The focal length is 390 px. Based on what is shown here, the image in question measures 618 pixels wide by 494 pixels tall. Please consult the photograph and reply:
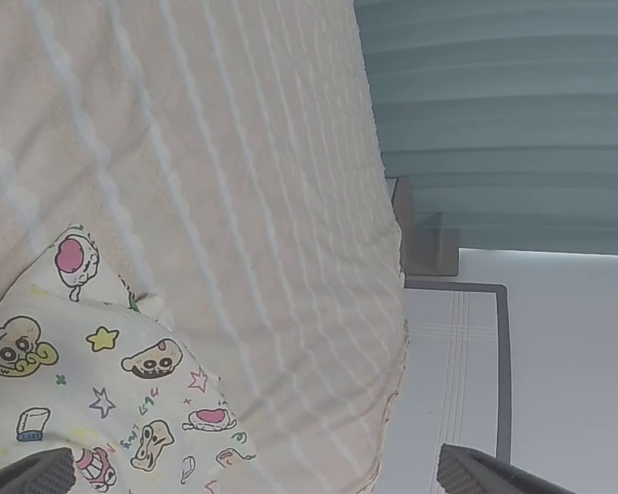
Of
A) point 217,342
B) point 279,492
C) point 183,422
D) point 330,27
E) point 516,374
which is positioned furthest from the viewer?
point 516,374

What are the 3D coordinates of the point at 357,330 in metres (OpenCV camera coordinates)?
(0.115, 0.192, 0.886)

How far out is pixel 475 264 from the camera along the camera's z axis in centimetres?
171.2

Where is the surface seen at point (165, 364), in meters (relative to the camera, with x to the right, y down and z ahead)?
(-0.115, 0.095, 0.287)

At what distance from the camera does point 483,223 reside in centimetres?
175.4

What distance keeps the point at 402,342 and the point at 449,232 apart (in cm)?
89.5

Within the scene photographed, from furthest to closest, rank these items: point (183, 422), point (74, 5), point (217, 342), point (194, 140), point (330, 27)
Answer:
1. point (330, 27)
2. point (217, 342)
3. point (194, 140)
4. point (183, 422)
5. point (74, 5)

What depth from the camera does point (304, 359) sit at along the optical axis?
2.196 ft

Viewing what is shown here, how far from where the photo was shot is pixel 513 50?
126.7cm

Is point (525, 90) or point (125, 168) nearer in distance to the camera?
point (125, 168)

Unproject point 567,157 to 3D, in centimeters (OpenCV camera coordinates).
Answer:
(106.9, -37.2, 143.4)

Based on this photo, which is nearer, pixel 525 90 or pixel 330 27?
pixel 330 27

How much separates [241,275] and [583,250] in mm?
1799

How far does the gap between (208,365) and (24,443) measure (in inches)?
9.61

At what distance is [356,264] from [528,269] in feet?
3.555

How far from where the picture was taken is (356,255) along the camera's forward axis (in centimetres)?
97.7

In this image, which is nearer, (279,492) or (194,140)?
(194,140)

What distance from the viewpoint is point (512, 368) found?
4.015 ft

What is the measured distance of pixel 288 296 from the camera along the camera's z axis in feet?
2.022

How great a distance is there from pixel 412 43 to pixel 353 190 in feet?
2.604

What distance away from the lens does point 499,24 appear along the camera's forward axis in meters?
1.231

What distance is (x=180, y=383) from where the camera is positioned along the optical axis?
0.307 metres

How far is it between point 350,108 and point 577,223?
1.278 metres
